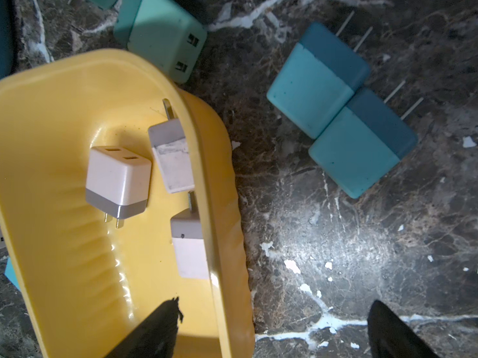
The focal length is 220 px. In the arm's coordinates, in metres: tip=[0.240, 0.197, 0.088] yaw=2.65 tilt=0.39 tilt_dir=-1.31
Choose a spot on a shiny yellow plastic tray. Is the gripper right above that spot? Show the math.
Shiny yellow plastic tray: at (97, 273)
Where the gripper would land: (299, 235)
Error right in the image ≈ -0.187 m
Error up in the image ≈ -0.050 m
Image right, in the arm's axes = (cos(yaw), sin(yaw)) = (cos(2.65), sin(2.65)) = (-0.882, 0.472)
Image up, in the arm's axes = (-sin(yaw), cos(yaw)) = (-0.472, -0.882)
Move = error right × image right + error up × image up = -0.187 × (-0.882, 0.472) + (-0.050) × (-0.472, -0.882) = (0.189, -0.044) m
New position = tip + move = (0.240, 0.197) + (0.189, -0.044) = (0.429, 0.153) m
Distance to move = √(0.189² + (-0.044)²) = 0.194 m
Lined up (within 0.02 m)? 0.194 ≥ 0.02, so no
